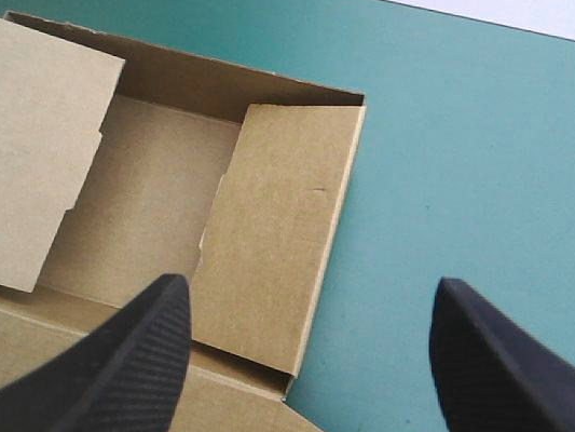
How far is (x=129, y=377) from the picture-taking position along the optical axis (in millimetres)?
88

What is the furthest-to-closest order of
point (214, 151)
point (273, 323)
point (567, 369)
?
point (214, 151) → point (273, 323) → point (567, 369)

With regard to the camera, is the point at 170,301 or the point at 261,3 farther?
the point at 261,3

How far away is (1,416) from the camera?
0.230ft

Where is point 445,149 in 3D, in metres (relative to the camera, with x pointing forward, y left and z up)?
(0.479, -0.144, 0.060)

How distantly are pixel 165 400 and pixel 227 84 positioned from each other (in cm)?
33.9

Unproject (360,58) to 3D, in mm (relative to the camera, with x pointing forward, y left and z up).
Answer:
(518, -73, 156)

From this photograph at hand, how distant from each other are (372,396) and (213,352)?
13.0cm

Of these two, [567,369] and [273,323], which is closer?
[567,369]

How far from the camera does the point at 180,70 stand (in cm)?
41.9

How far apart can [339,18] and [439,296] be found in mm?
475

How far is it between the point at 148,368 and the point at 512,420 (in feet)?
0.20

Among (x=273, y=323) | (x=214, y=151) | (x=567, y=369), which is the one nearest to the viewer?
(x=567, y=369)

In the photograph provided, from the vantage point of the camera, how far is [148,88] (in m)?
0.47

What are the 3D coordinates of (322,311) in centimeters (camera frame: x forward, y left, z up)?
(43.2, -2.8, -7.6)

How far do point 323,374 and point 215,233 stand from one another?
0.14 m

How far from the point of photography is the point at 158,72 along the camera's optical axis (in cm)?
43.6

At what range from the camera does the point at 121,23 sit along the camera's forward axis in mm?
546

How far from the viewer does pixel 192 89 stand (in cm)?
44.6

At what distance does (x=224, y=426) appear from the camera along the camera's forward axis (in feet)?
1.01

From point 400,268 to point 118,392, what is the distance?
1.249 feet

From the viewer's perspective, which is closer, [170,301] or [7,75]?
[170,301]

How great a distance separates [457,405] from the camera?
106 millimetres
